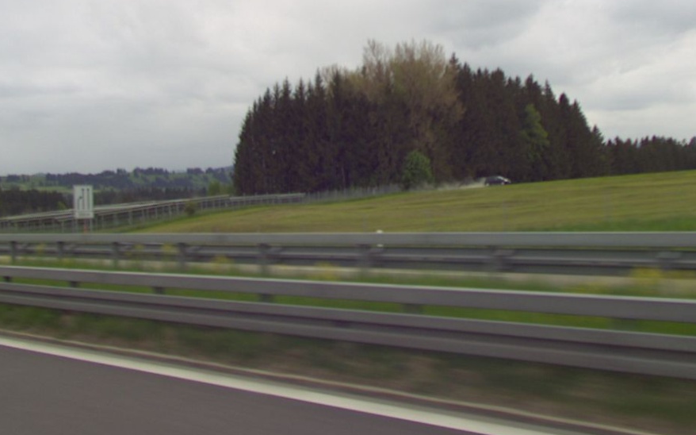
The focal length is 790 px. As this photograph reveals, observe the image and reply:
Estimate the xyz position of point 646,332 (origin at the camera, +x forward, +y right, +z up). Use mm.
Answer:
(6984, 2582, -965)

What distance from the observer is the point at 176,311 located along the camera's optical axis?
30.6ft

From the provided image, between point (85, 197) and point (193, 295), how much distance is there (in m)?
40.3

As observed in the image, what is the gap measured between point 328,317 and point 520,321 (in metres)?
2.12

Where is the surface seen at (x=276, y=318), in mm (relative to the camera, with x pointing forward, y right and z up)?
(8382, -763, -1041)

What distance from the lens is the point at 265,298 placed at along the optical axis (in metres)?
8.89

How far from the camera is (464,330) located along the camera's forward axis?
23.2ft

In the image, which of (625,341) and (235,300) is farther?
(235,300)

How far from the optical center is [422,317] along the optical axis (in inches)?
281

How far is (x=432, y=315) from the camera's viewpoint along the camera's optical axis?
27.7ft

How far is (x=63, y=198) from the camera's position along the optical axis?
4775 centimetres

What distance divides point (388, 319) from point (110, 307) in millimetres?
4521

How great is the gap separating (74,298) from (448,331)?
6004 millimetres

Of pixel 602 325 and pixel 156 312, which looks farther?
pixel 156 312

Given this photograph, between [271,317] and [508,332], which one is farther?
[271,317]

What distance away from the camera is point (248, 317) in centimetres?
865

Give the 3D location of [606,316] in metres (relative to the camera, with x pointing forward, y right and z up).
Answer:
(6.90, 2.22, -0.83)

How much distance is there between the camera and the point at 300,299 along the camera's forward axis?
31.8 ft

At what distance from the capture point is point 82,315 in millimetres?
10801

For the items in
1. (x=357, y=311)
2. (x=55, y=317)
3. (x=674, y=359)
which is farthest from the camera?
(x=55, y=317)

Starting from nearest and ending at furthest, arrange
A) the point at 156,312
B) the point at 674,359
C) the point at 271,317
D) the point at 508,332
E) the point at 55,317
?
the point at 674,359, the point at 508,332, the point at 271,317, the point at 156,312, the point at 55,317

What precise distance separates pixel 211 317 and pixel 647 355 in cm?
476

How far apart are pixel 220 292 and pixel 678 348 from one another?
234 inches
